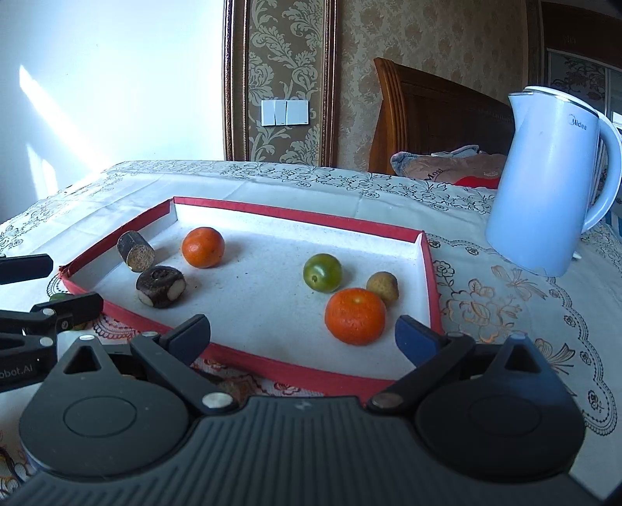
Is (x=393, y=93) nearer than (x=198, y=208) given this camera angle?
No

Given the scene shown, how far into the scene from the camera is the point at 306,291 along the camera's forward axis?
0.826 feet

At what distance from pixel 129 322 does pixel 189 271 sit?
91mm

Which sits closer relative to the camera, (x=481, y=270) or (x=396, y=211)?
(x=481, y=270)

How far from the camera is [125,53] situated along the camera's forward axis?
62.8 cm

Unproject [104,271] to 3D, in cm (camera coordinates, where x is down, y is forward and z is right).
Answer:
(2.7, 25.7, -20.9)

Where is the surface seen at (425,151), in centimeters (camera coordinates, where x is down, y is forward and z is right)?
(-42.8, 117.9, 56.3)

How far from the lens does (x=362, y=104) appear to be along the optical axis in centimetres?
109.6

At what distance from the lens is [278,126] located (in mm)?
932

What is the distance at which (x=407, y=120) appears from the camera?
1.08 m

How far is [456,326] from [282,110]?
2.925 feet

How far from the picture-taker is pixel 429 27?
1.05m

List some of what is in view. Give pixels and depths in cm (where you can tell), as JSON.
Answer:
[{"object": "small tan fruit", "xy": [383, 287], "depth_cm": 22.3}, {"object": "wooden headboard", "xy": [427, 116], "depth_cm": 114.0}, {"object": "light blue kettle", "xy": [549, 182]}, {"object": "green fruit", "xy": [322, 272], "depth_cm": 23.6}, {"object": "red-rimmed white tray", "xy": [283, 371], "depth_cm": 15.5}]

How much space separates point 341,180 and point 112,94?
0.77m

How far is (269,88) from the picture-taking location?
853 mm

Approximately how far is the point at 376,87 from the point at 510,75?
5.050 ft

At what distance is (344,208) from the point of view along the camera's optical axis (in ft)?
1.37

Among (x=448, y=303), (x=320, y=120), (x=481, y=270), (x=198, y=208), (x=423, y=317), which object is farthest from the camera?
(x=320, y=120)
